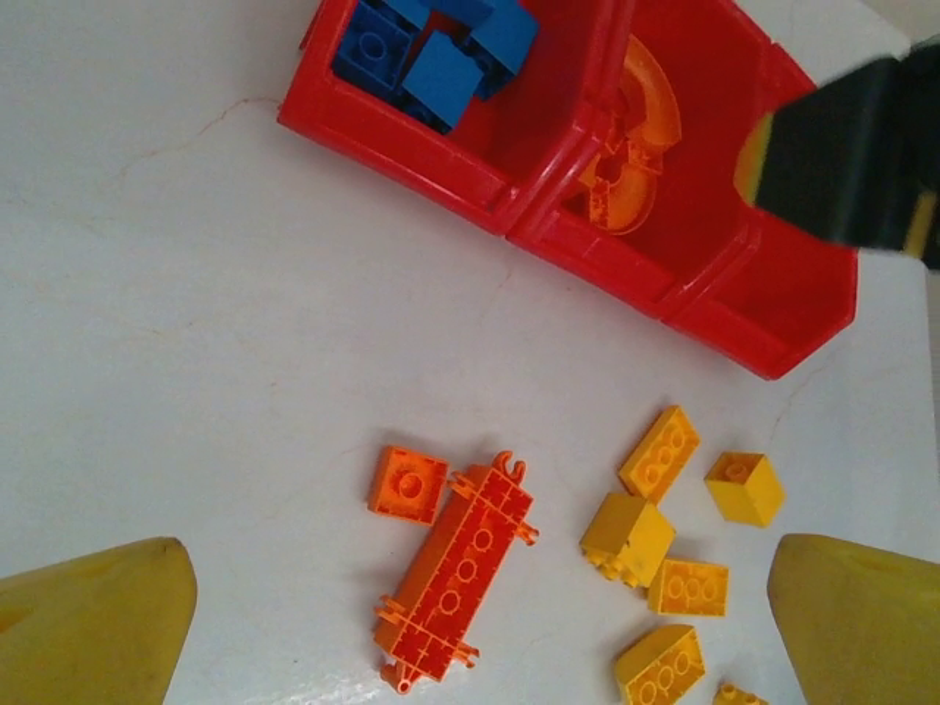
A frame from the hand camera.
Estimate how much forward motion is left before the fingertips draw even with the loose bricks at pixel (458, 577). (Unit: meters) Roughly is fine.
0.13 meters

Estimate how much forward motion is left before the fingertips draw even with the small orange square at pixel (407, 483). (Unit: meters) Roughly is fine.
0.15 meters

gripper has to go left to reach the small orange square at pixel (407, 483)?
yes

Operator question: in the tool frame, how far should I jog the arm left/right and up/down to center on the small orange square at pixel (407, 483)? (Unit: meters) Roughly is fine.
0.03 meters left, then 0.10 meters down

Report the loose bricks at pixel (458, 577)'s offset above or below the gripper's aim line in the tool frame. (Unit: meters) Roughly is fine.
0.14 meters down

